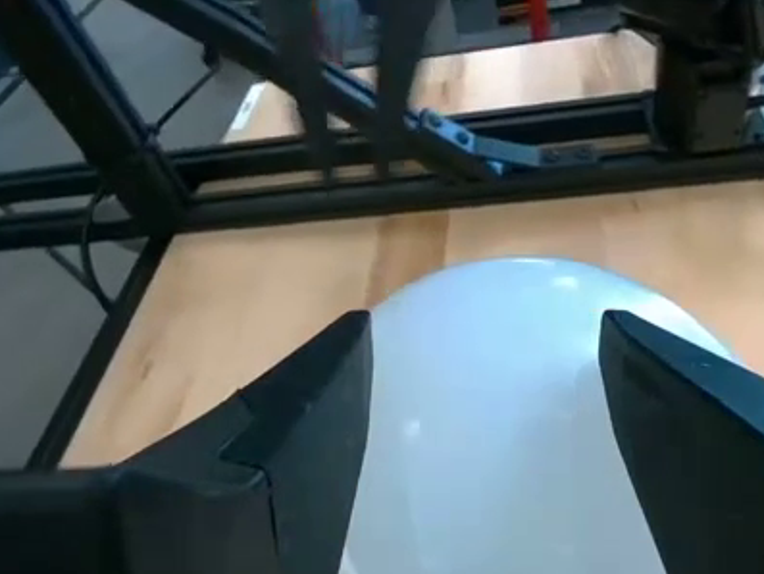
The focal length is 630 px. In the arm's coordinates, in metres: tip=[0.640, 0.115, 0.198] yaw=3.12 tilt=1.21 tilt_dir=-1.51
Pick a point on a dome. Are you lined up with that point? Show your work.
Dome: pixel (509, 413)
Spot straight below the gripper: (520, 399)
Gap right in the image ≈ -0.003 m
Gap up in the image ≈ -0.003 m
Image right, in the arm's axes = (cos(yaw), sin(yaw)) = (cos(3.12), sin(3.12)) = (-1.000, 0.022)
Image up, in the arm's axes = (-sin(yaw), cos(yaw)) = (-0.022, -1.000)
Move = gap right × image right + gap up × image up = -0.003 × (-1.000, 0.022) + (-0.003) × (-0.022, -1.000) = (0.003, 0.003) m
Goal = tip + move = (0.640, 0.115) + (0.003, 0.003) = (0.643, 0.118) m
Length of the move = √(0.003² + 0.003²) = 0.004 m
Lined up (within 0.02 m)? 0.004 < 0.02, so yes
